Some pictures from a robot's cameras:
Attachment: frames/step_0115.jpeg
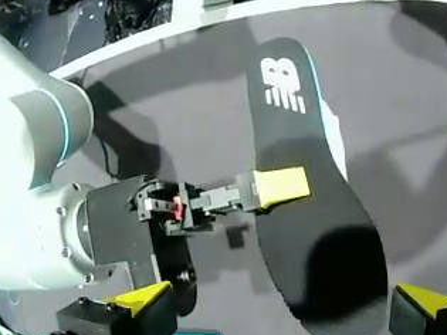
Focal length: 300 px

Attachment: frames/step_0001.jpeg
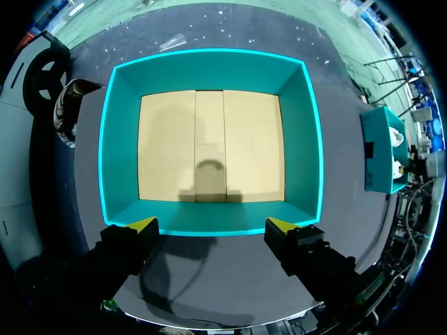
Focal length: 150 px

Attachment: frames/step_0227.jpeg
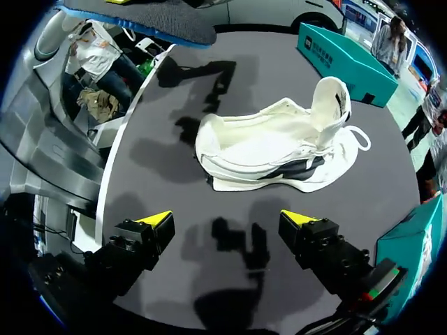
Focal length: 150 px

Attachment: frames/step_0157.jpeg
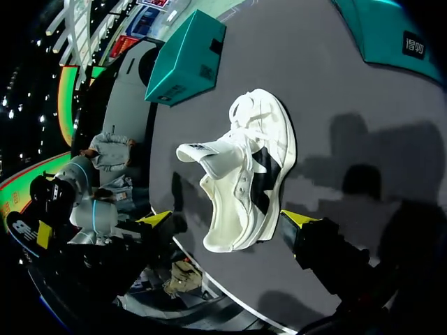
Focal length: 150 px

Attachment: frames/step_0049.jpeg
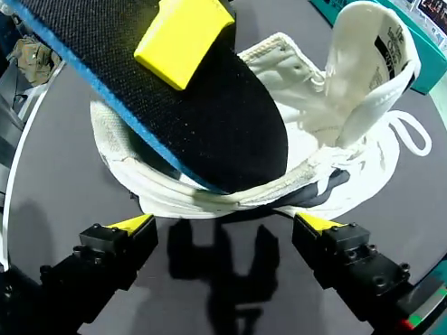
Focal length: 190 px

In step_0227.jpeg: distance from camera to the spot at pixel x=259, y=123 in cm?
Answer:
18.8 cm
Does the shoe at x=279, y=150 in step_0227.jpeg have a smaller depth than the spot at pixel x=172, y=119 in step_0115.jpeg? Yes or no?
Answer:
yes
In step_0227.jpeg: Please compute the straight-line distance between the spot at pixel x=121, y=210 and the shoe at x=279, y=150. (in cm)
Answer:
32.0 cm
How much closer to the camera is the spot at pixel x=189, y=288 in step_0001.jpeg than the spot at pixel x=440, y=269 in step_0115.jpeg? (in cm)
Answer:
5.9 cm
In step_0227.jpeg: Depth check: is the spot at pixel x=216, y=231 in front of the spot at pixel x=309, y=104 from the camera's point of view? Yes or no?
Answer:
yes
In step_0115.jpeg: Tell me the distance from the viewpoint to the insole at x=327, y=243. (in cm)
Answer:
20.5 cm
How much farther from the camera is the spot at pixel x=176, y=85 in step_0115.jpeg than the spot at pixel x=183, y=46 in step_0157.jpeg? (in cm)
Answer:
28.7 cm
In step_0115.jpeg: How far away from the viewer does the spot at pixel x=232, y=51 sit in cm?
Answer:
56.8 cm
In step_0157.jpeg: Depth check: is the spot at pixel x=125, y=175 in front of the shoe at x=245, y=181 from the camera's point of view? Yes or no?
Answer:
no
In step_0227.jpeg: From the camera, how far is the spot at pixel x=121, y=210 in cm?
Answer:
24.2 cm
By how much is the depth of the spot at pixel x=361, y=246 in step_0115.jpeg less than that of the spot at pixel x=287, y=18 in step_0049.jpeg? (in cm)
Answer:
12.0 cm
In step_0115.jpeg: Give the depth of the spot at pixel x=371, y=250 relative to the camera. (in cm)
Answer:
19.2 cm
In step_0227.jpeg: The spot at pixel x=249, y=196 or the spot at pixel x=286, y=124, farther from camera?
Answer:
the spot at pixel x=249, y=196
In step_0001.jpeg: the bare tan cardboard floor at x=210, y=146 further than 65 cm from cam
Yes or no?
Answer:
no
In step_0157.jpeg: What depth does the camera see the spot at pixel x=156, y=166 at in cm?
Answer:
77.8 cm
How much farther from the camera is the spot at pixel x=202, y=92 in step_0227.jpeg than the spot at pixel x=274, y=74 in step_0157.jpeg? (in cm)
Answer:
10.0 cm
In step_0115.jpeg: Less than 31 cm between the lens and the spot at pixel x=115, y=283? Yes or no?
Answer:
no
